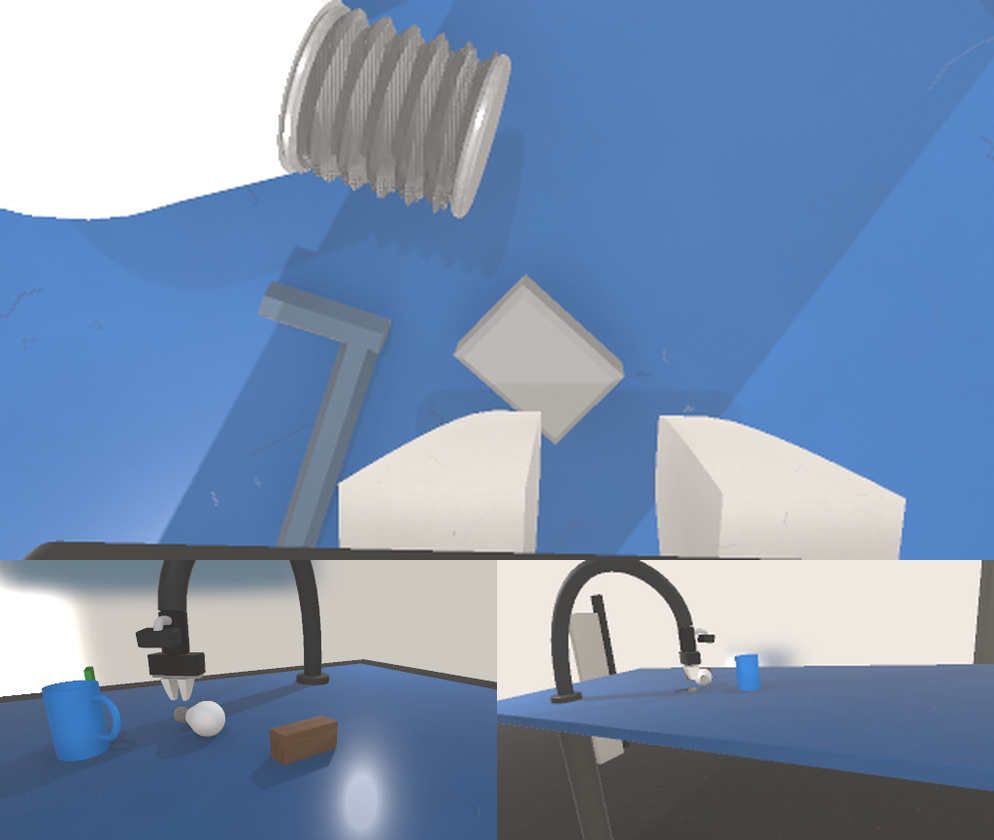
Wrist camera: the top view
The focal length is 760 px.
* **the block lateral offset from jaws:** 1 cm to the left
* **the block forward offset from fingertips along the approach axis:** 3 cm
